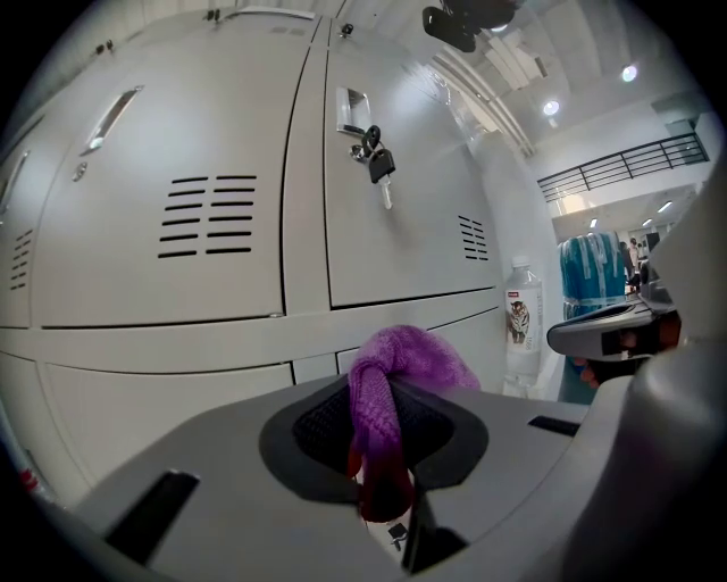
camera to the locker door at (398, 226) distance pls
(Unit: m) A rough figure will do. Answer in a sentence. The estimated depth of the locker door at (398, 226) from the camera is 0.14 metres.
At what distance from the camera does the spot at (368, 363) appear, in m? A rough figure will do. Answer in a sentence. The range from the camera to the spot at (368, 363) is 0.09 metres.
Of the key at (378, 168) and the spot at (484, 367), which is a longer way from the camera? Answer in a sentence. As for the key at (378, 168) and the spot at (484, 367), the farther away is the spot at (484, 367).
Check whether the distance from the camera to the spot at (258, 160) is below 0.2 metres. yes
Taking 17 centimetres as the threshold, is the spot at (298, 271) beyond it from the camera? no
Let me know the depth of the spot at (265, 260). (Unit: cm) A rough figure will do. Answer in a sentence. The spot at (265, 260) appears at a camera distance of 10 centimetres.
